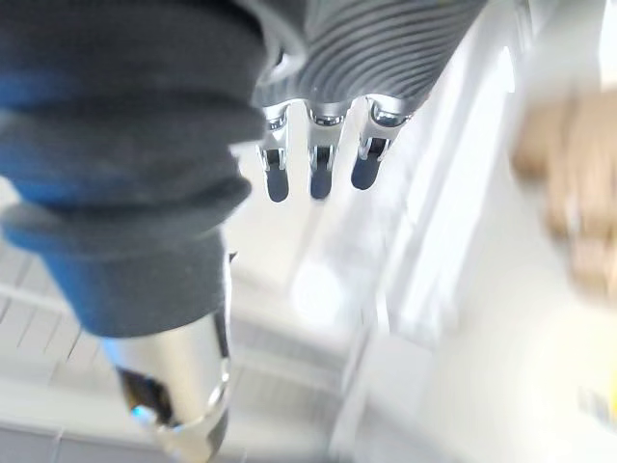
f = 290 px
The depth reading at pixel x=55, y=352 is 1344 mm.
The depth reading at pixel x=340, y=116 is 120 mm.
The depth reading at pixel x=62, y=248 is 51 mm.
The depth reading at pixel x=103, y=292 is 57 mm.
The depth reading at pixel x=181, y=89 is 53 mm.
